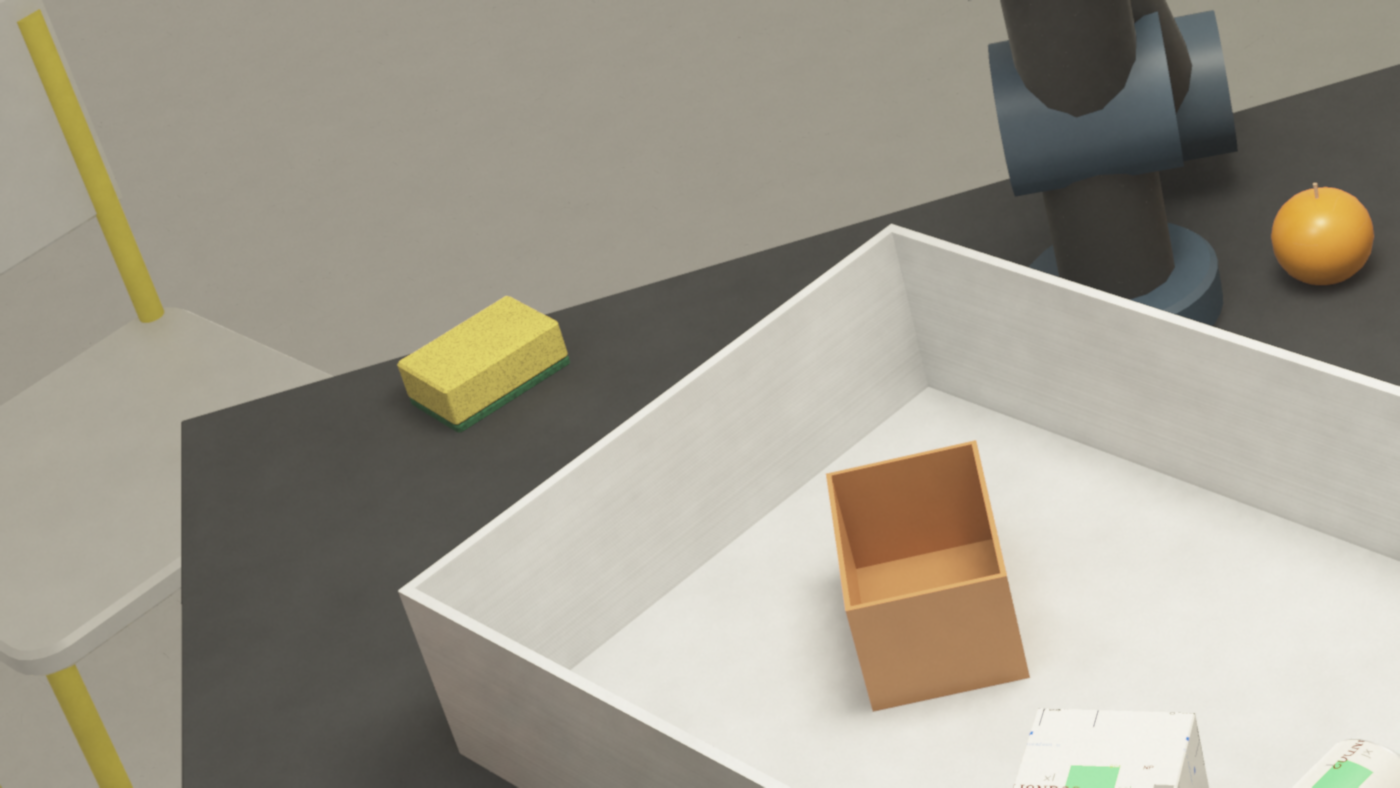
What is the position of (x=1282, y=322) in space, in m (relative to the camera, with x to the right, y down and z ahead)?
(0.362, -0.044, 1.761)

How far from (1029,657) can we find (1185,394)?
0.587 feet

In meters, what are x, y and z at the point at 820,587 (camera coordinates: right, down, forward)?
(0.070, 0.113, 1.649)

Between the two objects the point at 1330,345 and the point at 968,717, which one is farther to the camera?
the point at 1330,345

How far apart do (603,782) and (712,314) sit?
1.700 ft

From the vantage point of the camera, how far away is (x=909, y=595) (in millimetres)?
1507

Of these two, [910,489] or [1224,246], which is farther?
[1224,246]

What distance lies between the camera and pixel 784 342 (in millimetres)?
1689

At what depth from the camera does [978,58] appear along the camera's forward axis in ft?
13.075

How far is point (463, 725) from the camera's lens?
1.582 m

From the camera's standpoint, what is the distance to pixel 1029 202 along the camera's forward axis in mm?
1948

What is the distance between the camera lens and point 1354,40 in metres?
3.777

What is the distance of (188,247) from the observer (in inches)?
160.91

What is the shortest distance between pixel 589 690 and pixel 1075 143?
0.479m

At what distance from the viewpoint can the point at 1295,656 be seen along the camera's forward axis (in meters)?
1.504

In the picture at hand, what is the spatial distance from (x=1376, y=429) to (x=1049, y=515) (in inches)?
8.79

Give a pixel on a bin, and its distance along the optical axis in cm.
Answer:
(917, 549), 164.5 cm

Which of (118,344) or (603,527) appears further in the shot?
(118,344)
